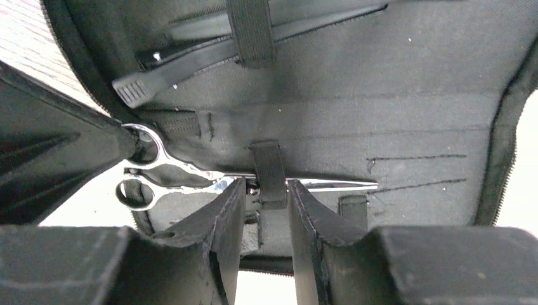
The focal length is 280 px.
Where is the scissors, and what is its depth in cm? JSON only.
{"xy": [219, 179], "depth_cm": 15.7}
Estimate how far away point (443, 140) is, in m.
0.155
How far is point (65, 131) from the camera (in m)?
0.105
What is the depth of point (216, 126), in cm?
14.9
